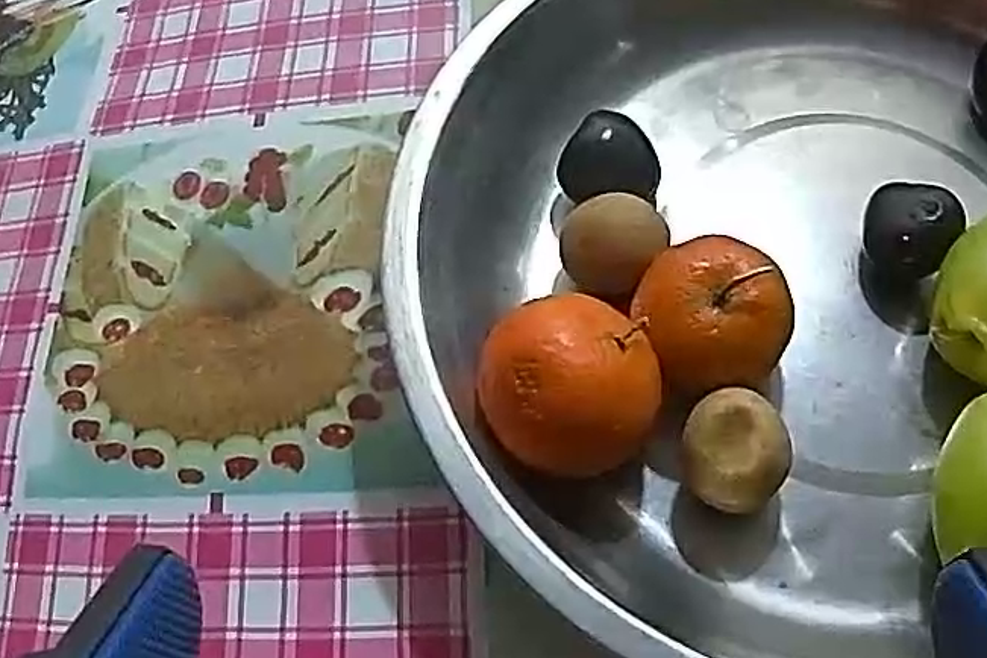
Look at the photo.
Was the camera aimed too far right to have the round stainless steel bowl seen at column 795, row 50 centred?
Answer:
No.
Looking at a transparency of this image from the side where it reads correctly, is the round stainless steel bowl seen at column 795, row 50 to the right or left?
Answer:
Right.
